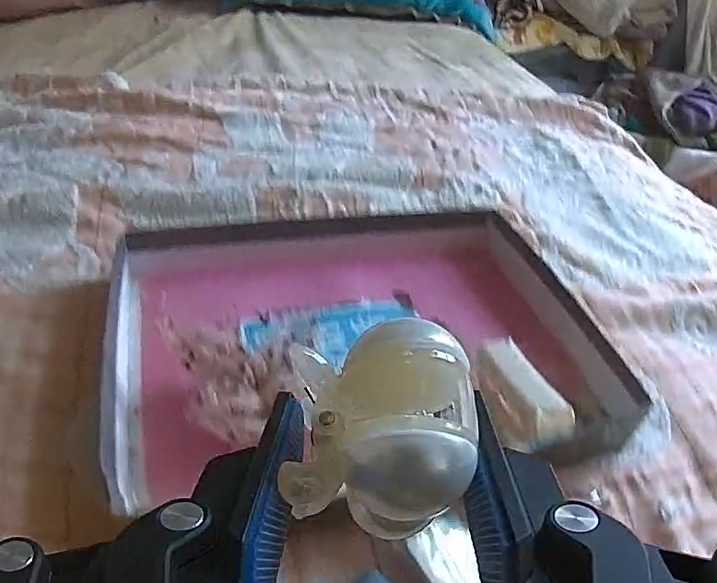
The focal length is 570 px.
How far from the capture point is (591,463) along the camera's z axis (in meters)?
0.31

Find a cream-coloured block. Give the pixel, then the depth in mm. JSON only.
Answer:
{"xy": [524, 393], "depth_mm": 298}

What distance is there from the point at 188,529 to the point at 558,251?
0.47m

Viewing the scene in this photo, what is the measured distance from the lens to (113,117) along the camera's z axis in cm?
58.4

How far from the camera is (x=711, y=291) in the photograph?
0.46 m

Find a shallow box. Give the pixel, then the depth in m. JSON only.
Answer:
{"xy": [563, 303], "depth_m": 0.385}

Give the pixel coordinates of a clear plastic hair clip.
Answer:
[400,425]

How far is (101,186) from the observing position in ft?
1.51

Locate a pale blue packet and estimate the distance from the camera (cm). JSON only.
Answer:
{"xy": [322, 328], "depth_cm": 37.3}

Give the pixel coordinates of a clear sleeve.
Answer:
(455, 577)

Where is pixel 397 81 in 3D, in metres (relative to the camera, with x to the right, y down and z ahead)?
(0.058, -0.318, 0.820)

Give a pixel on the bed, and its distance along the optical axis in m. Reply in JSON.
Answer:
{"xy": [8, 204], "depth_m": 0.434}

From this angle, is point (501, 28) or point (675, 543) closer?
point (675, 543)

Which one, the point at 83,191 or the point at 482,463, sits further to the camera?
the point at 83,191

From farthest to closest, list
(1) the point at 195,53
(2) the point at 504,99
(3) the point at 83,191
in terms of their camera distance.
(1) the point at 195,53, (2) the point at 504,99, (3) the point at 83,191

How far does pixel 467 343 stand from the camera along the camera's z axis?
381 mm

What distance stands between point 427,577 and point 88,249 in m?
0.34

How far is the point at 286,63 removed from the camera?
0.83 metres

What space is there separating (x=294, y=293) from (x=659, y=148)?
136.9cm

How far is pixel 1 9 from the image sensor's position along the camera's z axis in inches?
37.34

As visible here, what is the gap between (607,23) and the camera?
150.8 cm

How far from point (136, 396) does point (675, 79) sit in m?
1.73

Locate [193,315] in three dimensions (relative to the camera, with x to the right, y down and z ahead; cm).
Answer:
(-11.2, 1.6, 37.3)
